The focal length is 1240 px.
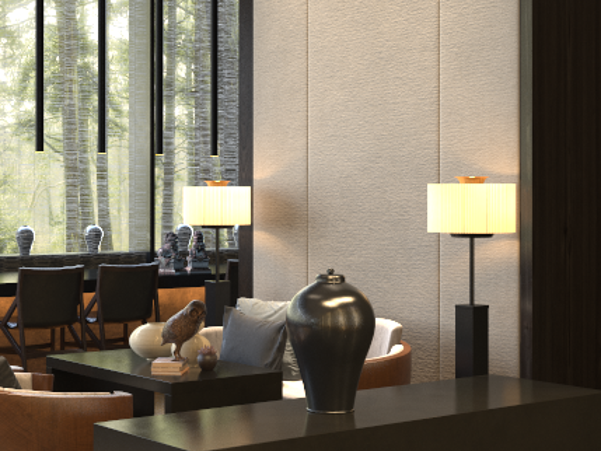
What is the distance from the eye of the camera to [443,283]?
19.5ft

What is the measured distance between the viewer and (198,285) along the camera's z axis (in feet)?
29.5

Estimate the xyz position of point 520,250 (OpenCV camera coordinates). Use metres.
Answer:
(0.97, 0.11, 5.60)

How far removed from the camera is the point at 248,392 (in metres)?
5.20

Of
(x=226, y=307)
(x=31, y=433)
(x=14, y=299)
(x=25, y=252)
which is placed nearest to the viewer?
(x=31, y=433)

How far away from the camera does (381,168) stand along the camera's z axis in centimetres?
625

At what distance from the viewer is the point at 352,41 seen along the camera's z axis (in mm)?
6405

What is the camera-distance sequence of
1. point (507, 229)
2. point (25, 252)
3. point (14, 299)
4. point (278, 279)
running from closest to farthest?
point (507, 229)
point (278, 279)
point (14, 299)
point (25, 252)

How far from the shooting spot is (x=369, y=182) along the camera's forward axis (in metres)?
6.33

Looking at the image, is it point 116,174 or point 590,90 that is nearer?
point 590,90

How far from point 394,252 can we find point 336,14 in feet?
4.27

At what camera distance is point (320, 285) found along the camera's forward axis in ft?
14.1

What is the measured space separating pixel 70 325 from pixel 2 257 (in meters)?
1.96

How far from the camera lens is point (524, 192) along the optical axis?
5.56 m

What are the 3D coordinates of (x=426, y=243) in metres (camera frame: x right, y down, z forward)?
(0.60, 0.08, 6.03)

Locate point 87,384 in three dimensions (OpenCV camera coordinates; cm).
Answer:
(-101, 75, 583)

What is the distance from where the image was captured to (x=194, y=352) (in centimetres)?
534

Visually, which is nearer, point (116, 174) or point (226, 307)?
point (226, 307)

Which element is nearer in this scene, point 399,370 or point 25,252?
point 399,370

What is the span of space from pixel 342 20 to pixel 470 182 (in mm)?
1469

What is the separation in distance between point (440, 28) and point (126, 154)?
16.4ft

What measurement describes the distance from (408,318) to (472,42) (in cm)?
137

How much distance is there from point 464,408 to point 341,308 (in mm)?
607
